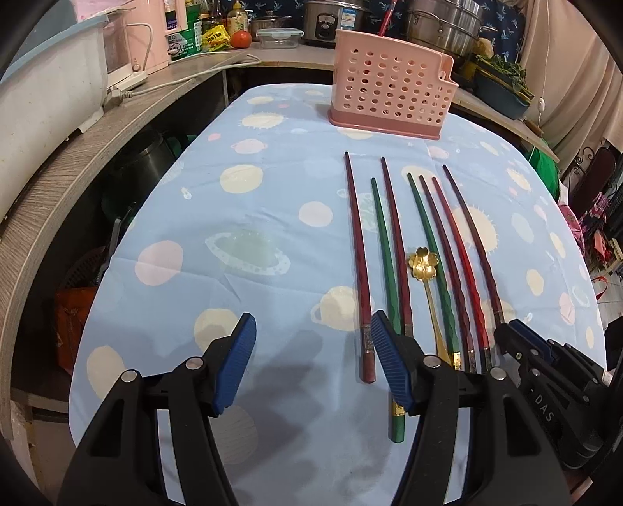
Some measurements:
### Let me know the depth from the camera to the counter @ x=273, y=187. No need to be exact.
23 centimeters.

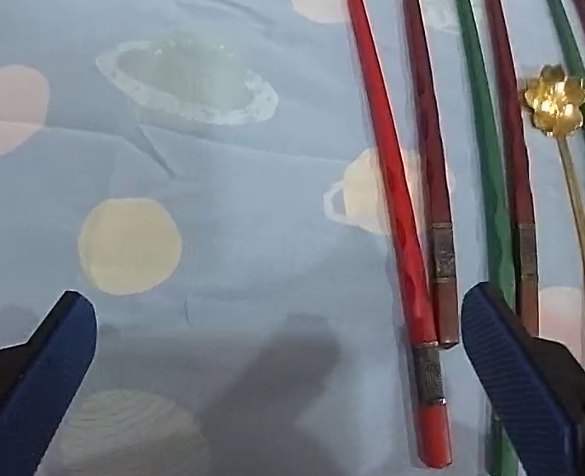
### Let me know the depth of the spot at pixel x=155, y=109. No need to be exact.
18 centimeters.

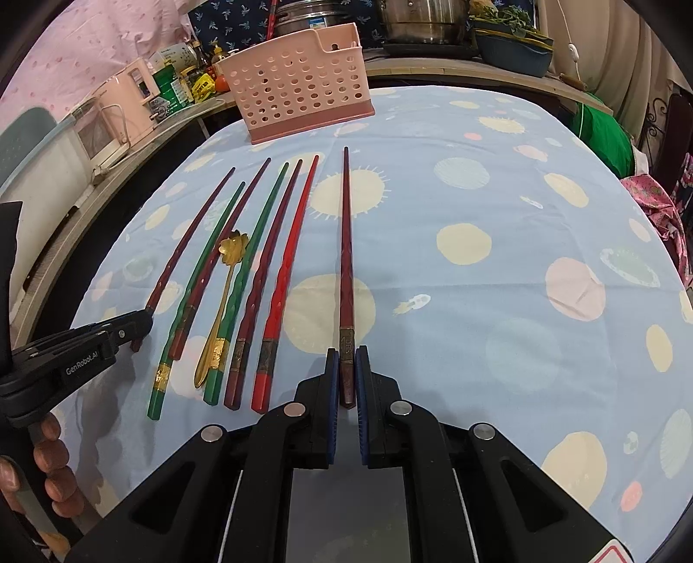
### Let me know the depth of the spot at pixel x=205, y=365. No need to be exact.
14 centimeters.

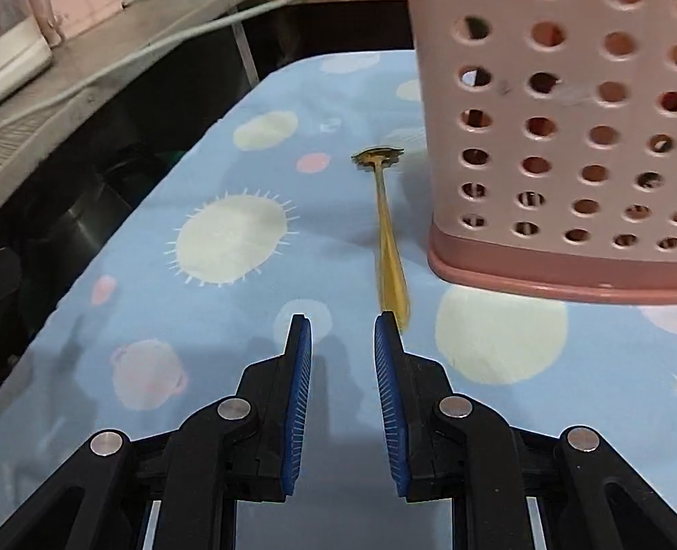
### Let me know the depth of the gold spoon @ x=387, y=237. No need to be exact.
19 centimeters.

